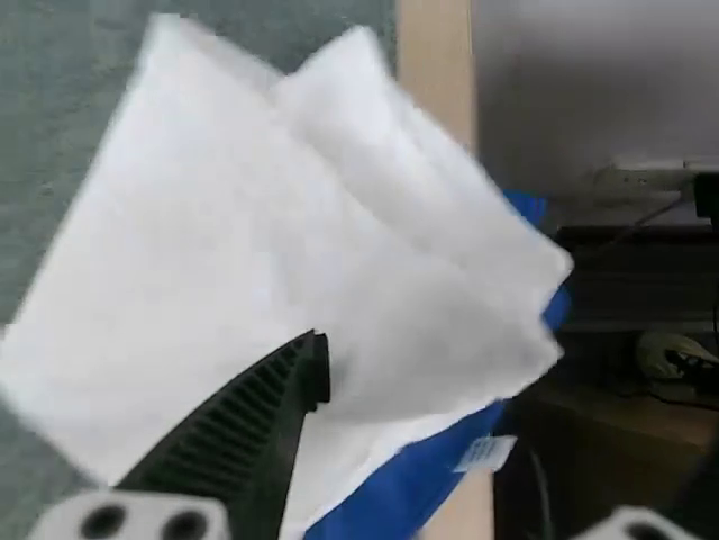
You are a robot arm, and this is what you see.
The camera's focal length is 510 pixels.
- How far off is the blue shirt at pixel (438, 474) from whoever took this picture? Report lengths in mm. Tell me briefly.
- It's roughly 233 mm from the lens.
- Along the viewing direction, how far away is the folded white shirt at pixel (293, 259)? Report lengths in mm. Tell me briefly.
- Somewhere near 245 mm.
- What's the distance between the blue shirt at pixel (438, 474) and the folded white shirt at pixel (293, 259)? Report lengths in mm. Tell me briefly.
- Around 119 mm, point to point.
- Report the depth value at the point at (338, 233). Report lengths in mm. Tell me briefly.
- I'd estimate 242 mm.
- Could you estimate how far the point at (102, 353) is from the camera? Report lengths in mm. Tell me briefly.
- Maybe 254 mm.
- Depth estimate for the point at (125, 115), please. Report lengths in mm. Tell me briefly.
- I'd say 274 mm.
- Is the point at (351, 96) more than 500 mm from where the picture was taken? True or false?
- False
- What's the as-the-crow-flies distance from the point at (125, 115) to the point at (102, 353)? Report lengths in mm. Tell me briefly.
- Best guess: 125 mm.
